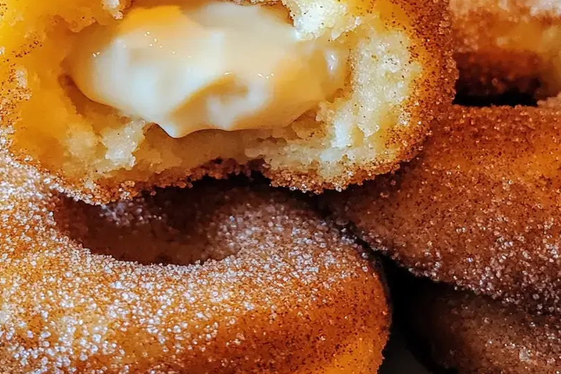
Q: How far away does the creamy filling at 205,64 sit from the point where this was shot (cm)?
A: about 18.7 centimetres
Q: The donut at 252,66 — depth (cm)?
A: about 18.7 centimetres
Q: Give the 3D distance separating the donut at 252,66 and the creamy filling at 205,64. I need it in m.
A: about 0.007 metres
